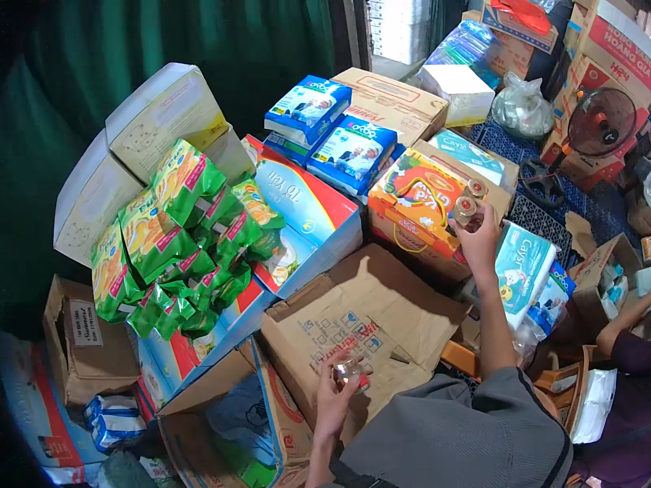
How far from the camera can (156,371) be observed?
0.518m

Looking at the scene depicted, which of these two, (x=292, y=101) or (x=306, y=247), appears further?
(x=292, y=101)

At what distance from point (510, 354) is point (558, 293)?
0.374 metres

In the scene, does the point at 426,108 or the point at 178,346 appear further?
the point at 426,108

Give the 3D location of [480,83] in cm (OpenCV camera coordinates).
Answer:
(62.2, -67.7, 73.0)

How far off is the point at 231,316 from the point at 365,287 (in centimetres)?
35.1

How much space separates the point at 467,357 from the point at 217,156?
29.66 inches

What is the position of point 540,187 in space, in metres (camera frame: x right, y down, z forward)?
(1.302, -0.354, 1.080)

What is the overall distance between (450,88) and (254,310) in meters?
1.014

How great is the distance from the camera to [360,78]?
89.3 cm

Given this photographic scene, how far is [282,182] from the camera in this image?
669 mm

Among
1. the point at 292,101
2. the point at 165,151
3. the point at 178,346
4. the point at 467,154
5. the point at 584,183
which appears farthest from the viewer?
the point at 584,183

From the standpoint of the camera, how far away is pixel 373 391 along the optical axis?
0.480 m

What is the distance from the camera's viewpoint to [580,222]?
0.940 m

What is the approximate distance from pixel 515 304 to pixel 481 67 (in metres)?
1.558

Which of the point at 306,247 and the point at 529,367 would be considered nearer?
the point at 306,247

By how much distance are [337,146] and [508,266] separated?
0.596 metres

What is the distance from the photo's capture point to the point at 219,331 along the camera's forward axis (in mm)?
534

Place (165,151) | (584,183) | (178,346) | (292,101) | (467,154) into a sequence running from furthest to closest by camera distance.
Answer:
(584,183), (467,154), (292,101), (178,346), (165,151)

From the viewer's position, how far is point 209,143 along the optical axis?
1.695 feet

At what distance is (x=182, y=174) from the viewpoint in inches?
13.44

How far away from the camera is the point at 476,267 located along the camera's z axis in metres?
0.426

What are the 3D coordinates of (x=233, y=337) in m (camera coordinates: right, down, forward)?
(-0.228, 0.225, 0.551)
